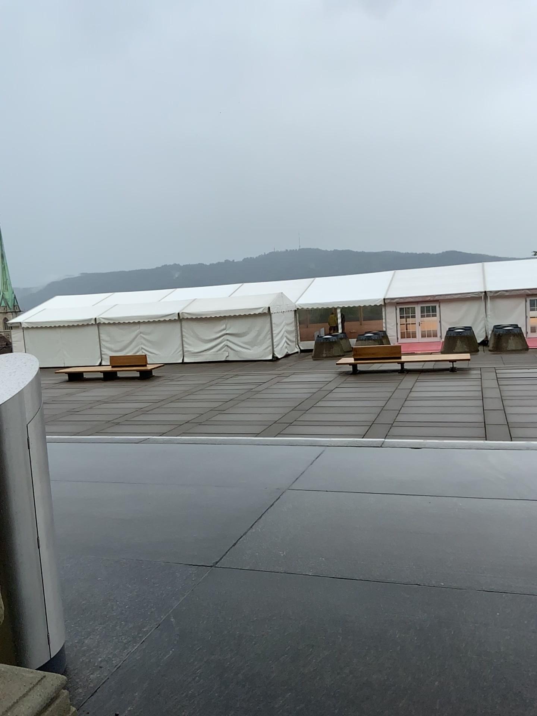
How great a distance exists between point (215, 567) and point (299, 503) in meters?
1.05

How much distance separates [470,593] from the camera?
2.81m

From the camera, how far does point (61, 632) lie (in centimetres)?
238

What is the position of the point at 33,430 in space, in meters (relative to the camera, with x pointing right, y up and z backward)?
(-0.89, -0.28, -2.26)

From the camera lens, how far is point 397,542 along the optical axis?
3.44 meters

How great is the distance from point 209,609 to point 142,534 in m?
1.11

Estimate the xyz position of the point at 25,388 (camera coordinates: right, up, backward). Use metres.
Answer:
(-0.91, -0.12, -2.23)

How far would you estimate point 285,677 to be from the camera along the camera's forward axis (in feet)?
7.43

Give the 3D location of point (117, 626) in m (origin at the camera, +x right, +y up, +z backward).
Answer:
(-0.69, -1.22, -2.69)

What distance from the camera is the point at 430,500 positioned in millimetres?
4098

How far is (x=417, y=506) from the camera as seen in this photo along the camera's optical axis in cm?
401

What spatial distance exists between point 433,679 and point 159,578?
1.52 meters

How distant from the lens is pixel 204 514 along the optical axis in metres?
4.03

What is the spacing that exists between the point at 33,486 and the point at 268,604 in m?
1.25

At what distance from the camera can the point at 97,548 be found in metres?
3.60

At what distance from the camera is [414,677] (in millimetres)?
2213
